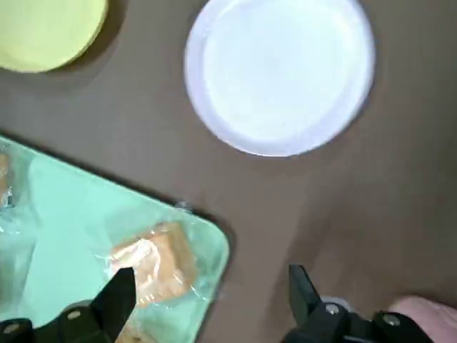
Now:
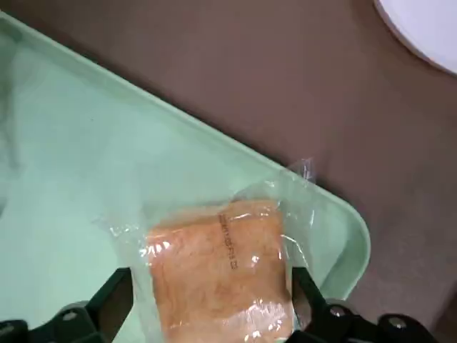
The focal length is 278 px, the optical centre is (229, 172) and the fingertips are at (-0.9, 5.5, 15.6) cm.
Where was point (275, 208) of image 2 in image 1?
[174, 226]
